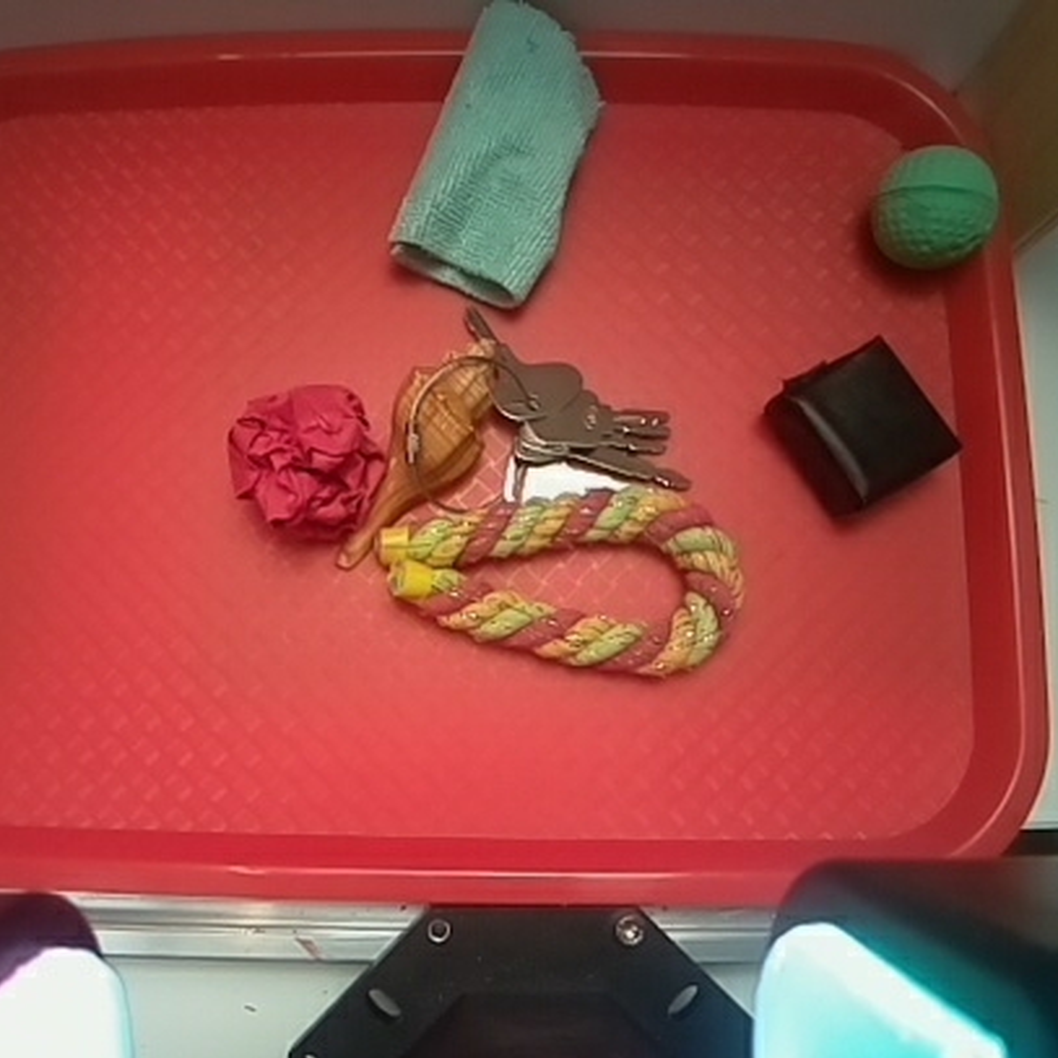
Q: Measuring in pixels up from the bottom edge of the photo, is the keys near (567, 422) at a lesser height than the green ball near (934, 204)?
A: Yes.
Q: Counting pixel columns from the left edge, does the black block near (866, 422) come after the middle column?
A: Yes.
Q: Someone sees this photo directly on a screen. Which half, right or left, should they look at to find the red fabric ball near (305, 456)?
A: Left.
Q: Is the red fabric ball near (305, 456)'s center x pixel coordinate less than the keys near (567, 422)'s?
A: Yes.
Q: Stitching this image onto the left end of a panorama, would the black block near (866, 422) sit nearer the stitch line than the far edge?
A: Yes.
